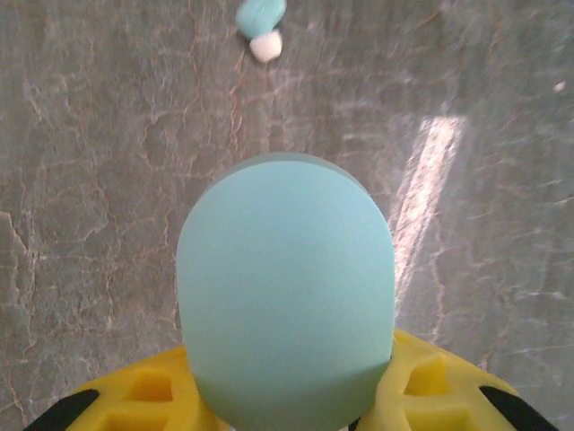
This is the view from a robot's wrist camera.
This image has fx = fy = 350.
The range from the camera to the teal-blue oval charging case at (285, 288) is 61 millimeters.
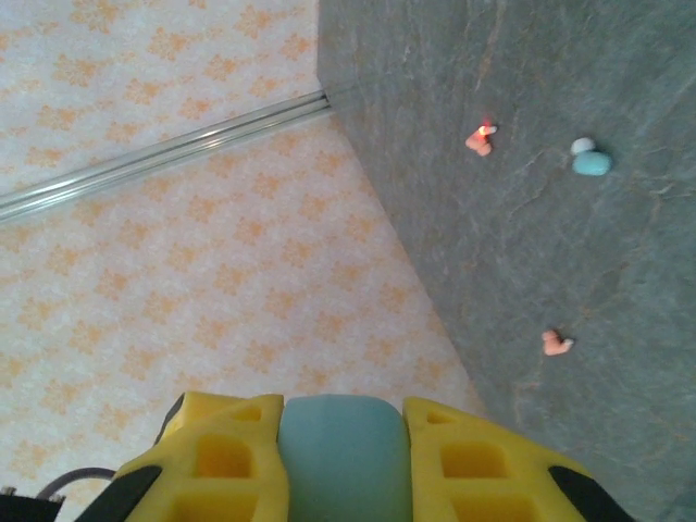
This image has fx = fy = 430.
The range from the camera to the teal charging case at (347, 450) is 68 millimeters.
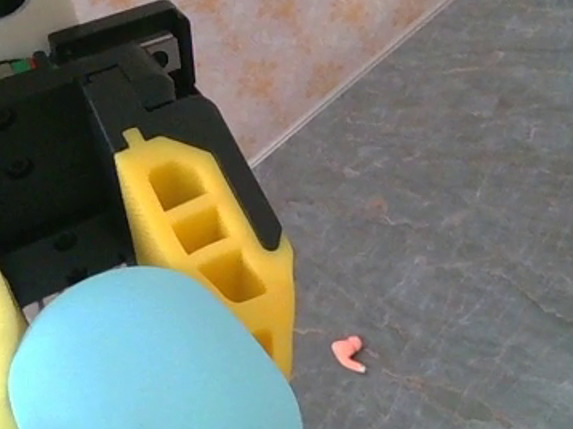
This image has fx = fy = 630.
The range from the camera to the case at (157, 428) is 91 millimeters.
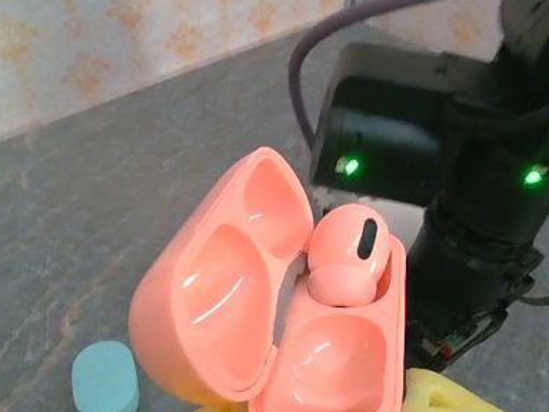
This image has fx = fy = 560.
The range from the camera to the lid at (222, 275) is 82 millimeters.
